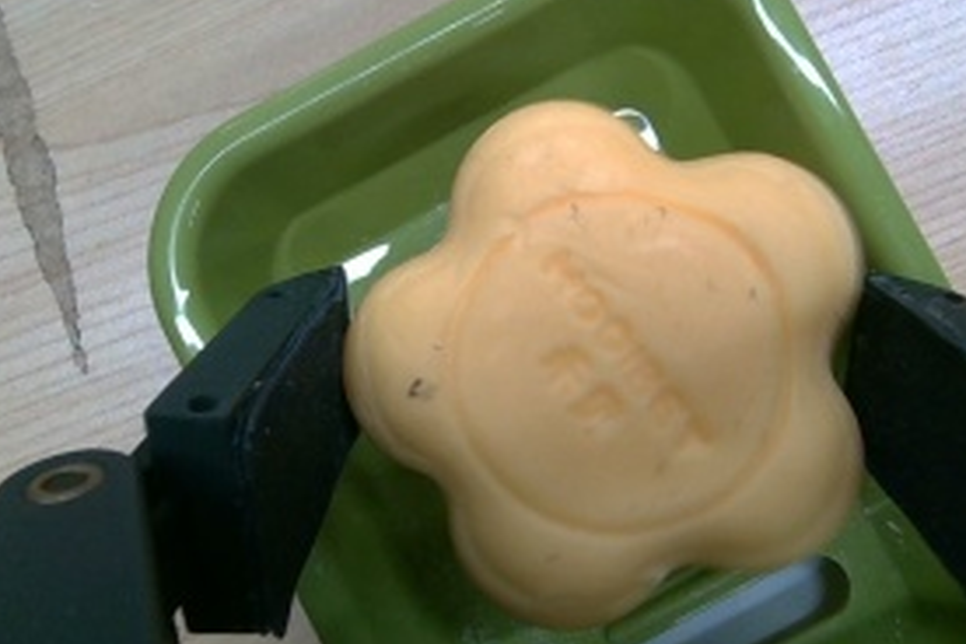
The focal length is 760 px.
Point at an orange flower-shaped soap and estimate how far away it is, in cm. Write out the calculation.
Location: (607, 355)
Edge pixels: (605, 110), (605, 624)
Size in pixels = 624 - 110 = 514 px
Physical size ~ 5.3 cm
Depth = focal length * physical size / size in pixels = 760 * 5.3 / 514 = 7.8 cm
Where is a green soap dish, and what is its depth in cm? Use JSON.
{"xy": [309, 190], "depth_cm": 11.7}
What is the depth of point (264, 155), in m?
0.10
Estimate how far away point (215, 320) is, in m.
0.10
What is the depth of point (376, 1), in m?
0.14
